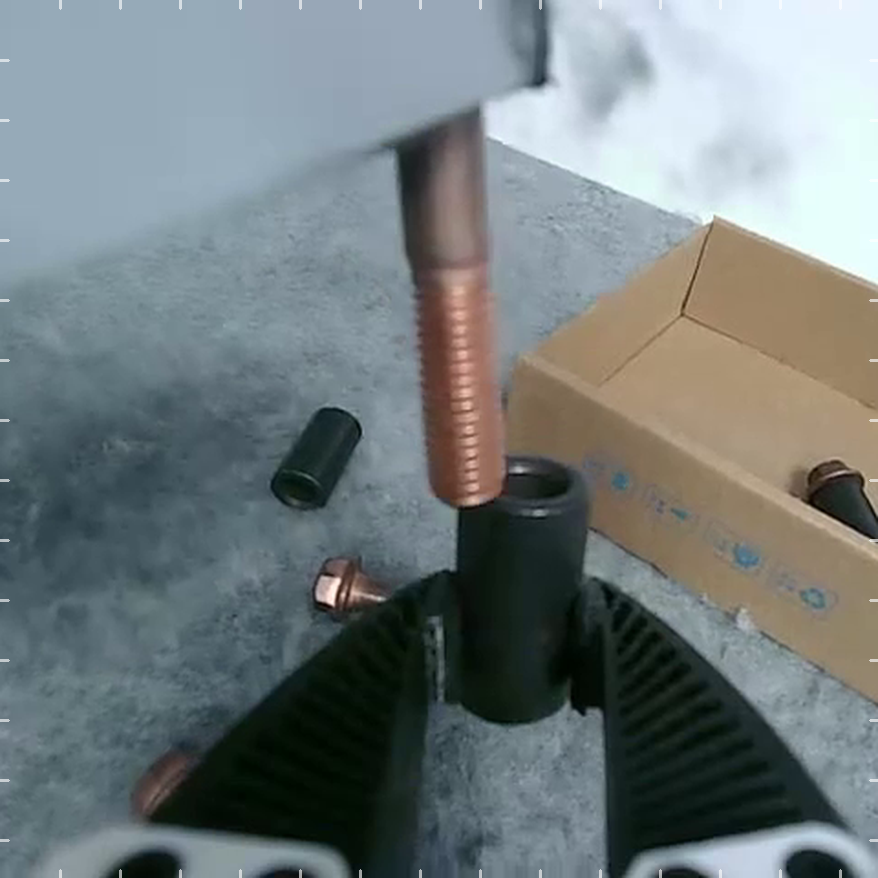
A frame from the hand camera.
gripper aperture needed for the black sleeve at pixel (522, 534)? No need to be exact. Roughly 2 centimetres.
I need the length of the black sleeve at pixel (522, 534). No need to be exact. around 4 centimetres
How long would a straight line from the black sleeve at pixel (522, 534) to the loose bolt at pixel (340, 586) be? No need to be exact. My estimate is 13 centimetres.
